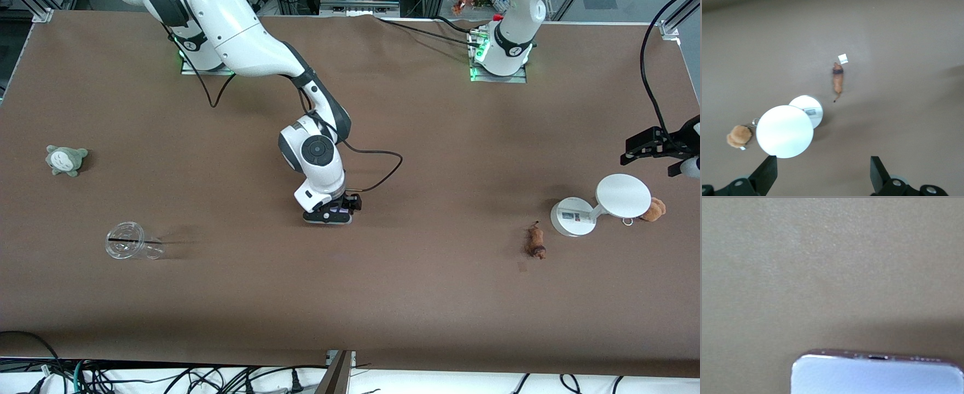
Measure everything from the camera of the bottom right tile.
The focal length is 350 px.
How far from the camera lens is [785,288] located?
17.1cm

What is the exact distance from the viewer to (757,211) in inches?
6.86

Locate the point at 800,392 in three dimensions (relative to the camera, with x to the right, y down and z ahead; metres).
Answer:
(-0.013, 0.041, 0.152)

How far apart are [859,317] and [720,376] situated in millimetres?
75

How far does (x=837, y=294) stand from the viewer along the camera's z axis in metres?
0.164

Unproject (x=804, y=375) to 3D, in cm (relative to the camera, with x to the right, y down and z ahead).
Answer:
(-1.2, 3.4, 15.2)

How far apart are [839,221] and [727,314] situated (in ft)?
0.231

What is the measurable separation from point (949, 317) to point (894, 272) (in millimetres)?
32

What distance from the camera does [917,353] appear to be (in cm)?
15.5

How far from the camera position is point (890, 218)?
0.158 meters

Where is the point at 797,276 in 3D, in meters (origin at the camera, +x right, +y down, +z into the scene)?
(-0.016, -0.009, 0.169)

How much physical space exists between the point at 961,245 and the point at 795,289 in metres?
0.080

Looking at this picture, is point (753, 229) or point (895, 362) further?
point (753, 229)

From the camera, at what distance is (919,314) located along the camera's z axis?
15.4 centimetres

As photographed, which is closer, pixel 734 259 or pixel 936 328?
pixel 936 328

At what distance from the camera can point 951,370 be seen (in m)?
0.137

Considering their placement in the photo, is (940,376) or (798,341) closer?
(940,376)

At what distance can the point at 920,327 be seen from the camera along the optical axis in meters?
0.154

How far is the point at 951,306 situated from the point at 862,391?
0.054m

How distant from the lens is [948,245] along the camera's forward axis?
15.1 centimetres

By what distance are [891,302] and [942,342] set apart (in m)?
0.029
